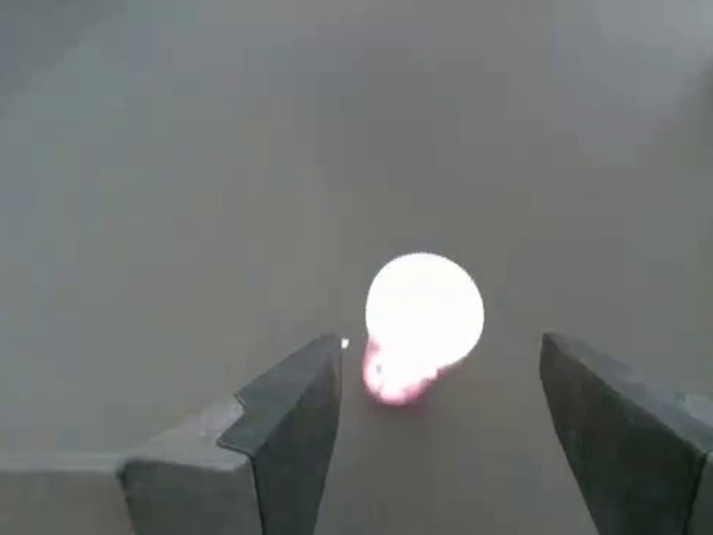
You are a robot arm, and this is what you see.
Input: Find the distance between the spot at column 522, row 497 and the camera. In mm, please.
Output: Approximately 140 mm.
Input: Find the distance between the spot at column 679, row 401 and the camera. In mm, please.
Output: Approximately 66 mm.
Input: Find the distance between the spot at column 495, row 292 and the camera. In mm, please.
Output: Approximately 167 mm.
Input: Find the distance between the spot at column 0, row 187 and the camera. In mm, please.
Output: Approximately 180 mm.
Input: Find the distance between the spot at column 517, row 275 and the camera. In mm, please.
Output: Approximately 169 mm.
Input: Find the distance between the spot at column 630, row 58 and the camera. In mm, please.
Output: Approximately 216 mm.
